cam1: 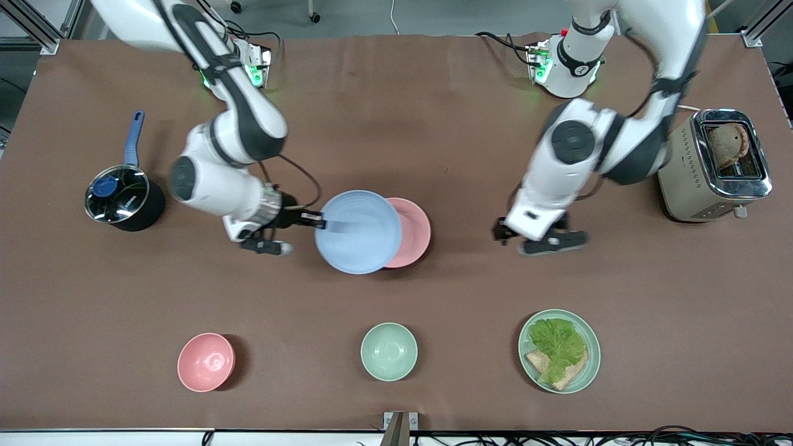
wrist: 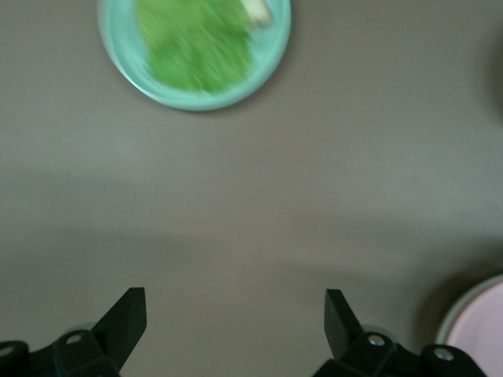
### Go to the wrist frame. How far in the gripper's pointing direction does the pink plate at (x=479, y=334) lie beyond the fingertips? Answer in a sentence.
Measured along the approach axis, the fingertips are short of the pink plate at (x=479, y=334) by 5.4 inches.

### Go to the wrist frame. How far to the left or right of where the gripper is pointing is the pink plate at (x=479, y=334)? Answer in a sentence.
Seen from the wrist camera, the pink plate at (x=479, y=334) is offset from the fingertips by 9.4 inches right.

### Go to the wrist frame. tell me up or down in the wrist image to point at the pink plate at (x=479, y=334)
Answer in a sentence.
From the wrist cam's viewpoint, getting the tool on the pink plate at (x=479, y=334) means going down.

